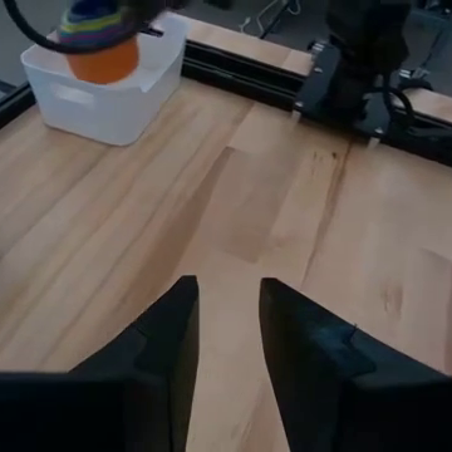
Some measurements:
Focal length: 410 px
fingers to the basket located at <111, 101> forward along the gripper's pointing direction: 0.355 meters
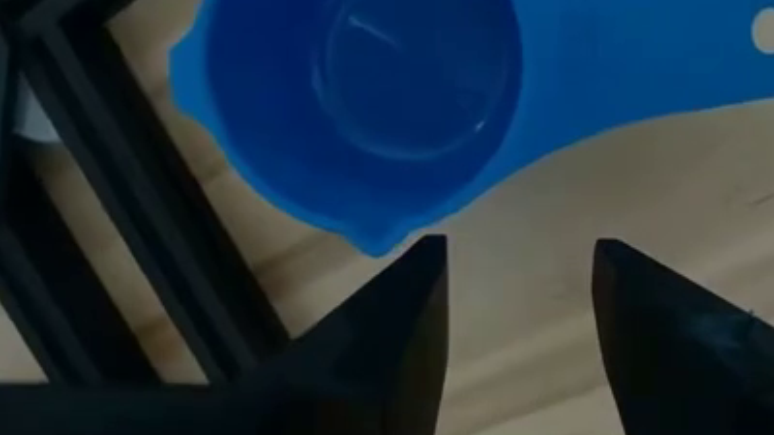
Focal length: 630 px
fingers to the black frame rail located at <107, 178> forward along the gripper's pointing direction: 0.081 meters
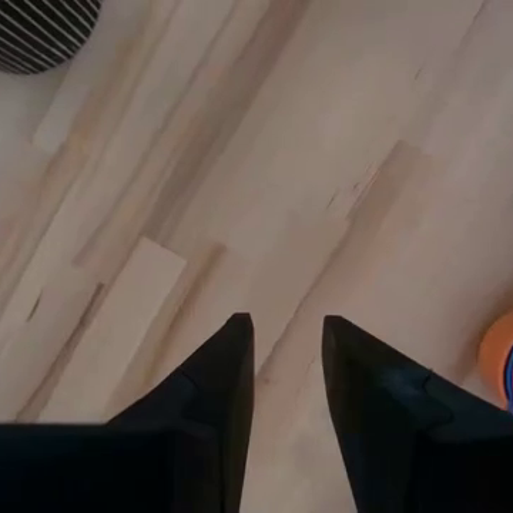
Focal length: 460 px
fingers to the striped pot located at <7, 29> forward along the gripper's pointing direction: 0.235 meters
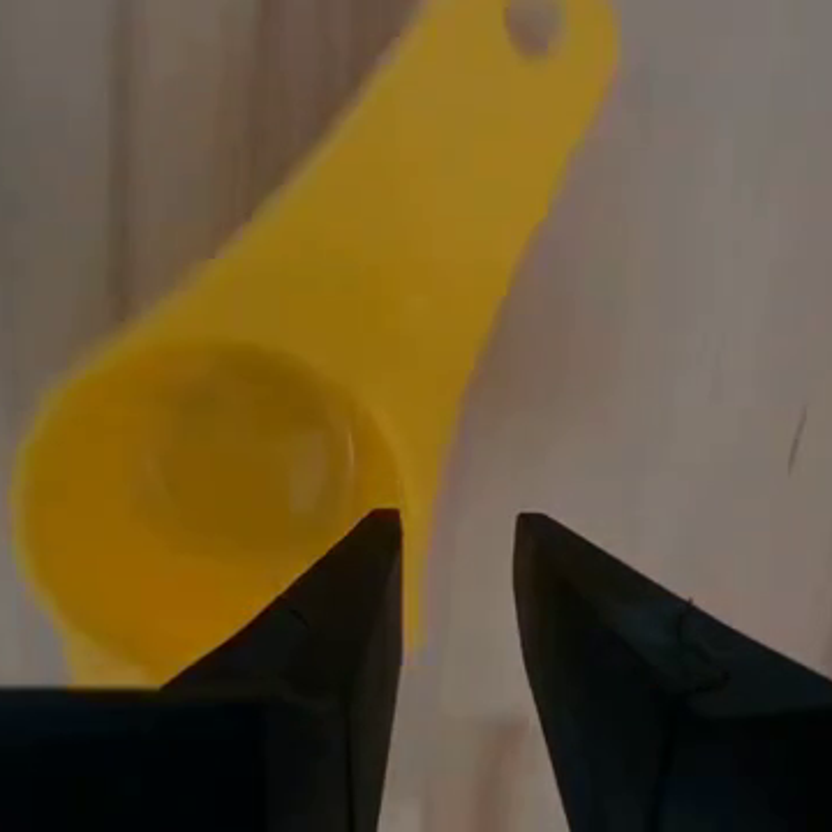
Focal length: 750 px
fingers to the yellow cup located at <266, 440> forward along the gripper's pointing direction: 0.037 meters
